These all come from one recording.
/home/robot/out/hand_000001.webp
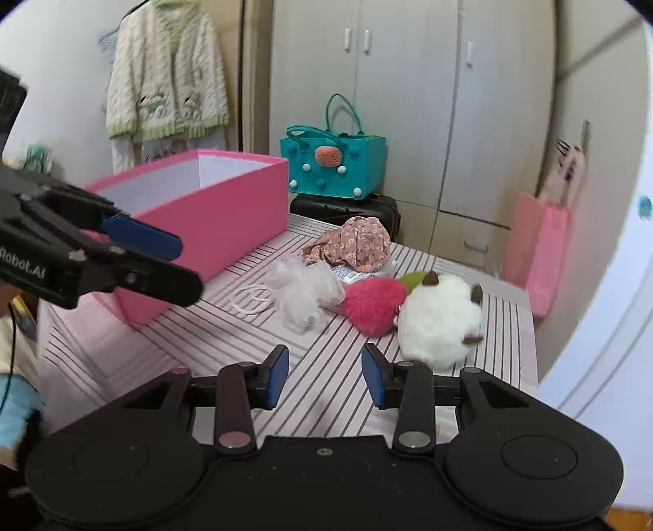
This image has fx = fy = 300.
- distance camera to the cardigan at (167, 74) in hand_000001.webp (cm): 89
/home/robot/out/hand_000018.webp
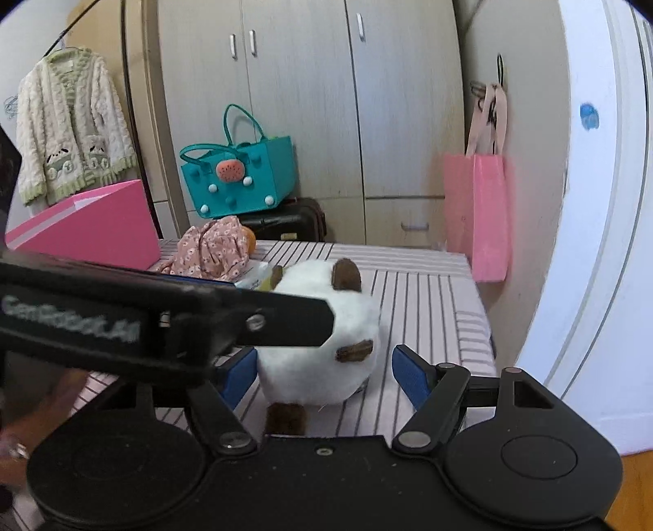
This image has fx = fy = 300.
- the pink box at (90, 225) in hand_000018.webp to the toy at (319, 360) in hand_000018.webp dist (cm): 28
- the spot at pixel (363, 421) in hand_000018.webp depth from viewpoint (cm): 16
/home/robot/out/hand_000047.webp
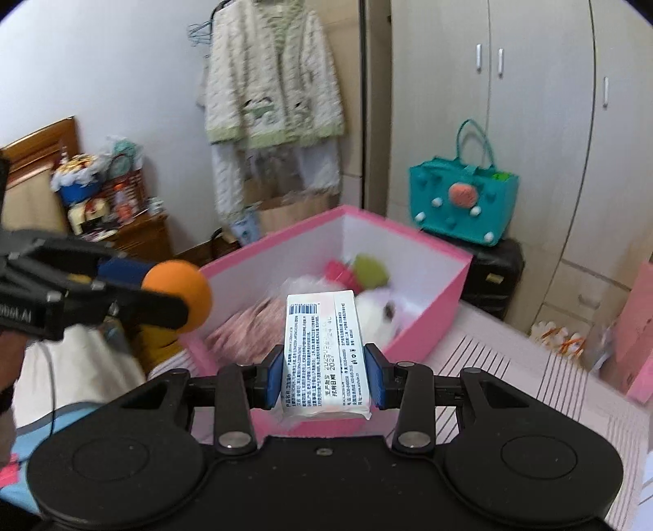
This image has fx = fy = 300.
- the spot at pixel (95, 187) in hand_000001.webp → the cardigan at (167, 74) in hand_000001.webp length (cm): 95
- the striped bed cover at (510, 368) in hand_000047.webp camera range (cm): 33
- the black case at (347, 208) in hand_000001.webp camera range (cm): 95
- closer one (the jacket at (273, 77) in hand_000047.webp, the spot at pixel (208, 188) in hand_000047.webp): jacket at (273, 77) in hand_000047.webp
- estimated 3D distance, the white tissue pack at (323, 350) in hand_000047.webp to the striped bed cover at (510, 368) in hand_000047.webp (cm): 31
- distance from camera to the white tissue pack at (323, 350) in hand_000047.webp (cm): 14
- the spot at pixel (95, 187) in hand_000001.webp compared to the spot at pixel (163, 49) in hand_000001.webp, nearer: spot at pixel (95, 187) in hand_000001.webp
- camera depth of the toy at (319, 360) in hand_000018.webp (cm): 14
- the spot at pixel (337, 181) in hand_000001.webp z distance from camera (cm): 95
